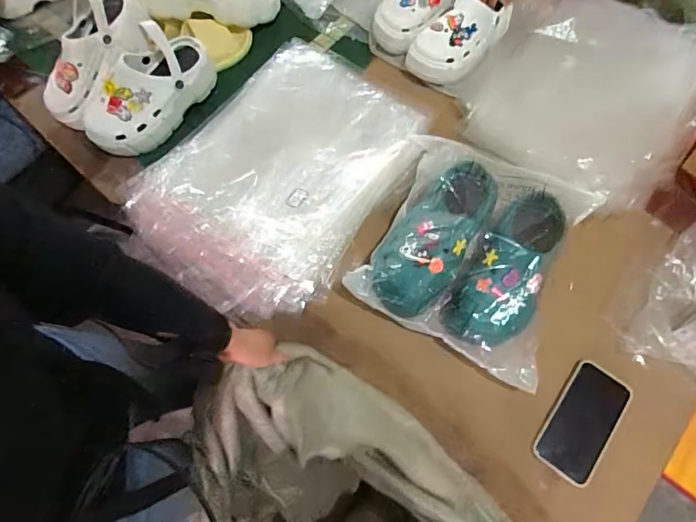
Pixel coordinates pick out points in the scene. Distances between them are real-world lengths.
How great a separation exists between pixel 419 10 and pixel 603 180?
44.7 centimetres

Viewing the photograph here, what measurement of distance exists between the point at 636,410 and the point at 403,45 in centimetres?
72.5

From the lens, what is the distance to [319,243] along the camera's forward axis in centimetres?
66.7

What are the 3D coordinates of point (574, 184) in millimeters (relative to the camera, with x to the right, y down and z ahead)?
(362, -123, 702)

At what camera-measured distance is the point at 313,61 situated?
2.555 feet

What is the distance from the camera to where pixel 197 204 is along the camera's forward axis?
69.7cm

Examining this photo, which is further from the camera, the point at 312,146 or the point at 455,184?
the point at 312,146

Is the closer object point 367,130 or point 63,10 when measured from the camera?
point 367,130

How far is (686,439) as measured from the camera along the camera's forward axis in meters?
0.622

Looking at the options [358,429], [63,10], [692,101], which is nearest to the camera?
[358,429]

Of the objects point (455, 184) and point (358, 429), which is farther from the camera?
point (455, 184)

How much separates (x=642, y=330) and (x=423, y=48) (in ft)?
1.955

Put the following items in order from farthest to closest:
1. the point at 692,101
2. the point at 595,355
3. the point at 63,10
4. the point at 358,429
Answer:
the point at 63,10, the point at 692,101, the point at 595,355, the point at 358,429

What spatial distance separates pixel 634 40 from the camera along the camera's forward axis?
2.641 ft

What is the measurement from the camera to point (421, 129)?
0.743 meters

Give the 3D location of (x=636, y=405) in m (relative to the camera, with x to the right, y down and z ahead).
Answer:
(0.401, 0.200, 0.612)

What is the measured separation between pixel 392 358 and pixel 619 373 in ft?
1.062

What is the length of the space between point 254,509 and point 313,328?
24.88 inches

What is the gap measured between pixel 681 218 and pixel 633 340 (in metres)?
0.252

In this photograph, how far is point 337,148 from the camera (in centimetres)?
74.0

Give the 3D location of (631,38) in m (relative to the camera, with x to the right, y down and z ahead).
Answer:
(0.519, -0.408, 0.807)

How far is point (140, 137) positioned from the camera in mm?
739

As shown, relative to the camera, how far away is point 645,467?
58.9 cm
